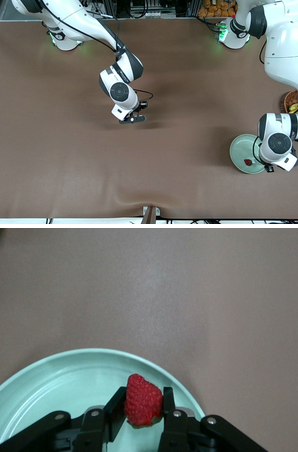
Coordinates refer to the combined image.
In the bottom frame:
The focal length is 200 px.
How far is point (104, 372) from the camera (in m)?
0.174
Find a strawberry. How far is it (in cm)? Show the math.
Pixel: (142, 400)
Opposite edges: (145, 379), (145, 426)
Span in the image = 426 - 379 = 47 px
Real span ≈ 3.2 cm
Depth = focal length · real span / span in the image = 200 · 3.2 / 47 = 13.6 cm
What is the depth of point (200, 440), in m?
0.106
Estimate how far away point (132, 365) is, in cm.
17.1
